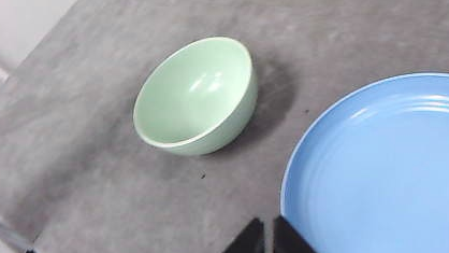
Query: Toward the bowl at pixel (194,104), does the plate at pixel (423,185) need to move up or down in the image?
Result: up
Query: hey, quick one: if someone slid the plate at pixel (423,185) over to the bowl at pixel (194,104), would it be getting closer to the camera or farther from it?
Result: farther
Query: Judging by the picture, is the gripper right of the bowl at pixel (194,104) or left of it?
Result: right
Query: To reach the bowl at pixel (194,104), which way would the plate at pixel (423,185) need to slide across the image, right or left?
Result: left
